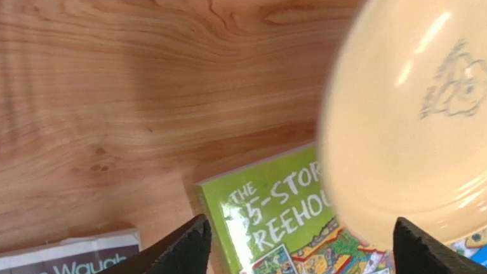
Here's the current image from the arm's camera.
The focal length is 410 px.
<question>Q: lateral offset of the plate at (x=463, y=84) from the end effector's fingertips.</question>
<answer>Right 3.3 in</answer>
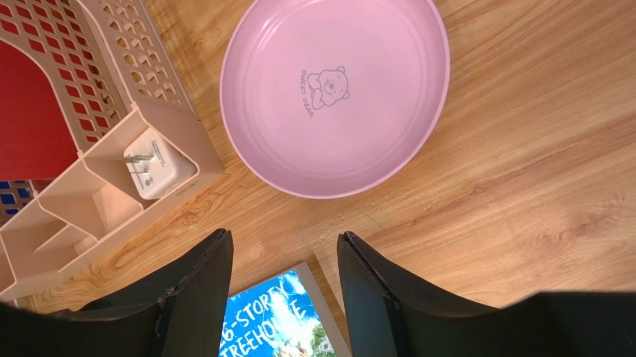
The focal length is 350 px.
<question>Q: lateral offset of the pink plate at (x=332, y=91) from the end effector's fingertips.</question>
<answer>Right 1.7 in</answer>
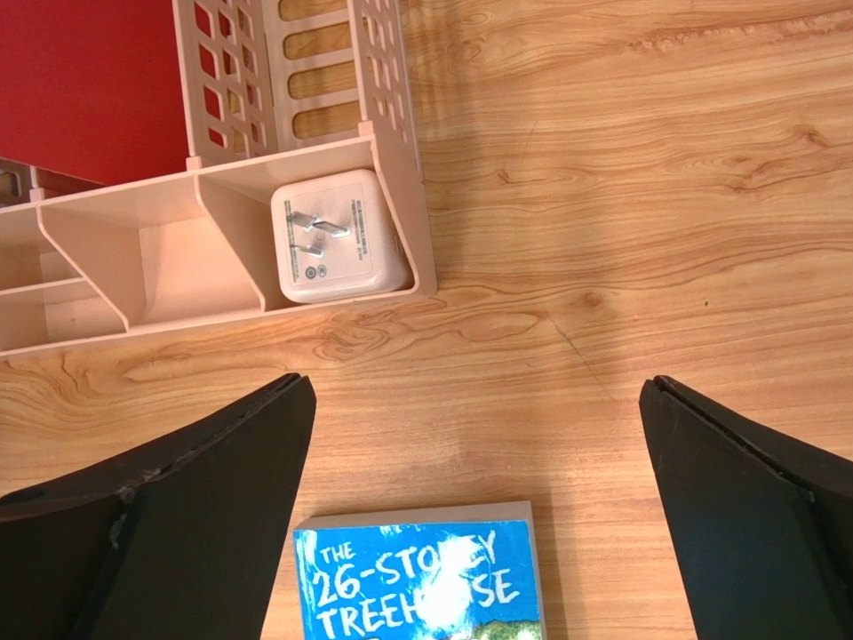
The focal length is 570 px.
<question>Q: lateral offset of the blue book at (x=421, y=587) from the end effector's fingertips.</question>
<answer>Left 1.1 in</answer>
